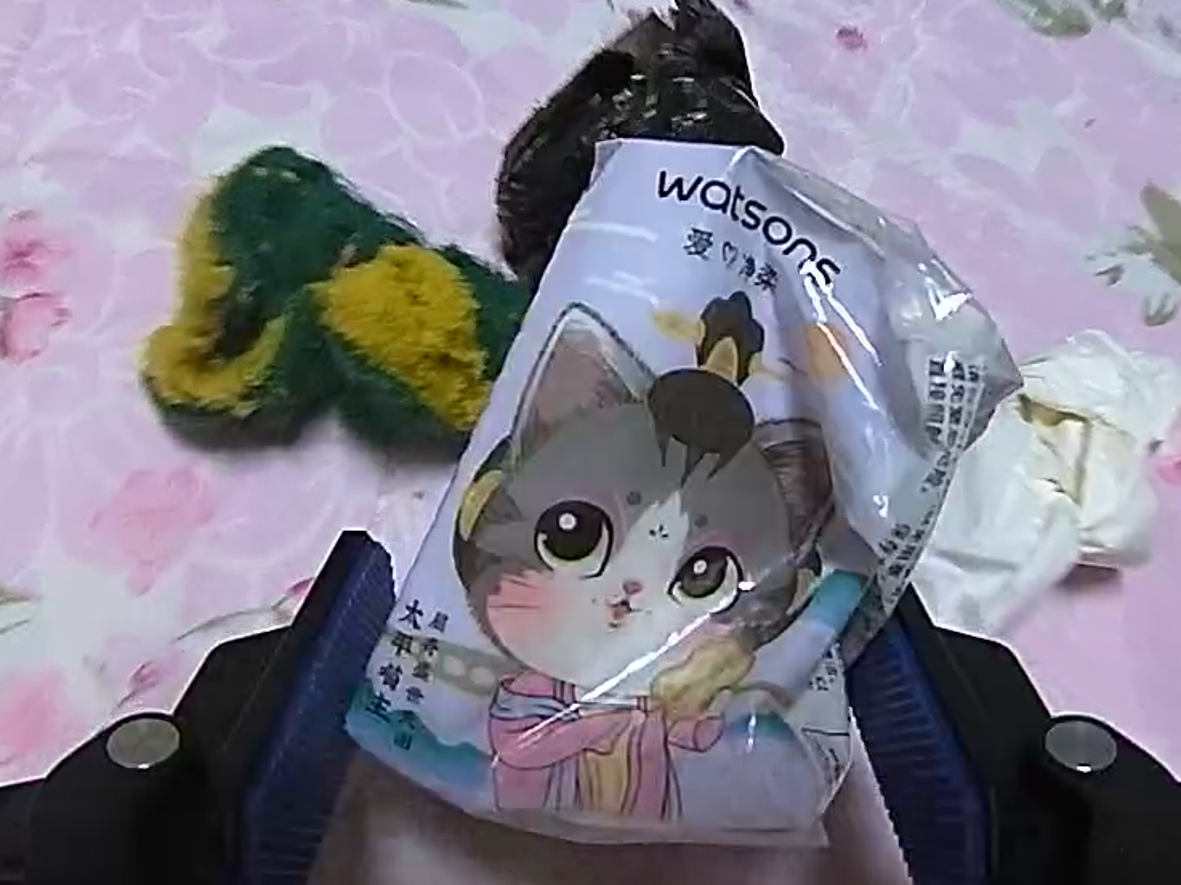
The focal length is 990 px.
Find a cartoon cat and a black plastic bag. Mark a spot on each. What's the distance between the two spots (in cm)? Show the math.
Cartoon cat: at (635, 539), depth ≈ 9.4 cm
Black plastic bag: at (670, 76), depth ≈ 14.6 cm
Gap across the image ≈ 5.8 cm
Depth gap = 14.6 − 9.4 = 5.2 cm
Distance = √(gap across the image² + depth gap²) = √(5.8² + 5.2²) = 7.8 cm
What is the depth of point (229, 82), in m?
0.197
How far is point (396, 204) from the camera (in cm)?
18.6
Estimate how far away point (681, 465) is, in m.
0.094
